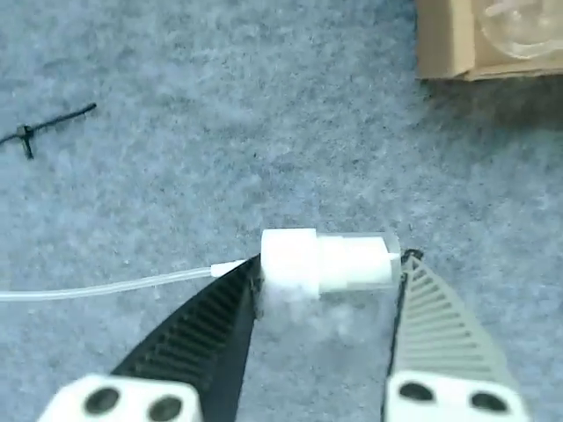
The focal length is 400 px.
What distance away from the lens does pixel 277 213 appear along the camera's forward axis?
166mm

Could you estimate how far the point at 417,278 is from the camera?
0.12 meters

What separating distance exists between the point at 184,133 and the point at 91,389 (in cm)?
10.6

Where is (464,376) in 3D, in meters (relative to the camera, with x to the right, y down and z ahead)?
(0.036, 0.033, 0.078)

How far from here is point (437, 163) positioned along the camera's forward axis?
15.5cm

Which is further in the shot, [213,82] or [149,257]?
[149,257]

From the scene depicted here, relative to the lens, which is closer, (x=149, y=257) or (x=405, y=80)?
(x=405, y=80)

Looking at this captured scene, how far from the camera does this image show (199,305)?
0.11 metres

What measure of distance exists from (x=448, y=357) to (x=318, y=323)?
10.2cm

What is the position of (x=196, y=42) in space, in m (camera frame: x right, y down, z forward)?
(-0.031, -0.062, 0.148)

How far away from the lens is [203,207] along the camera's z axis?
0.17 meters

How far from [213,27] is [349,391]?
172mm

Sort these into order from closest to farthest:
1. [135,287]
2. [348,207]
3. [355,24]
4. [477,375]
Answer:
[477,375]
[355,24]
[348,207]
[135,287]

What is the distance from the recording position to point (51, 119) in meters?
0.16

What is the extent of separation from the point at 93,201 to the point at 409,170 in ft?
0.43

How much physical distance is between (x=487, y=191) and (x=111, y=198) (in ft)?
0.51

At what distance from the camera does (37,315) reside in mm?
195

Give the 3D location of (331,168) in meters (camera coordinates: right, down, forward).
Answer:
(0.020, -0.017, 0.159)

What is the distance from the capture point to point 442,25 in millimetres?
111

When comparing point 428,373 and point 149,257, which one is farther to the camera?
point 149,257

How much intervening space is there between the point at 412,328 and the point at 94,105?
14.0cm

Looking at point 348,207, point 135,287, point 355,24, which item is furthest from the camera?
point 135,287

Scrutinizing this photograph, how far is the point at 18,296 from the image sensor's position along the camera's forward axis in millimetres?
192
